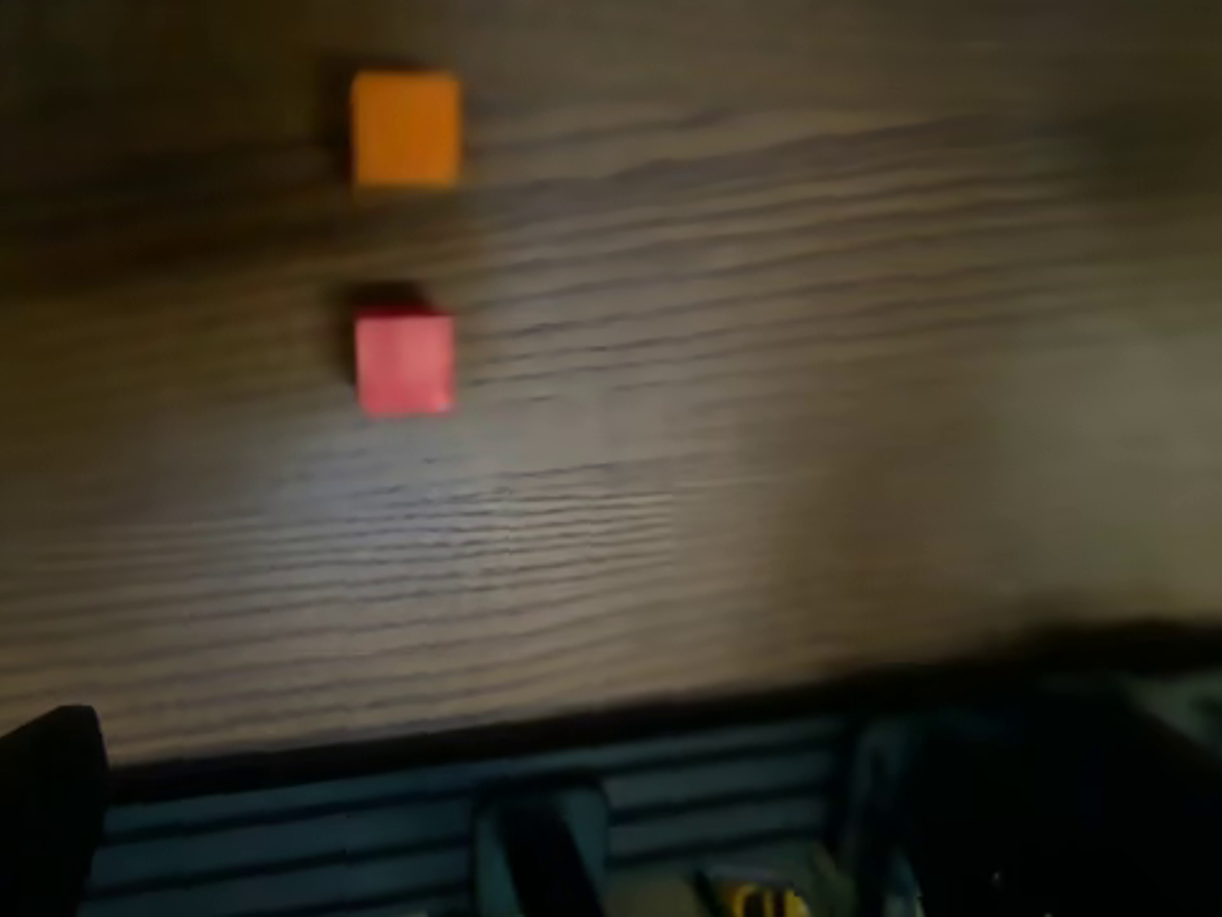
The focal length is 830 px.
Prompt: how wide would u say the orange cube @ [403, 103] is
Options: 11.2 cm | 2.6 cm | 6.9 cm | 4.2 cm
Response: 2.6 cm

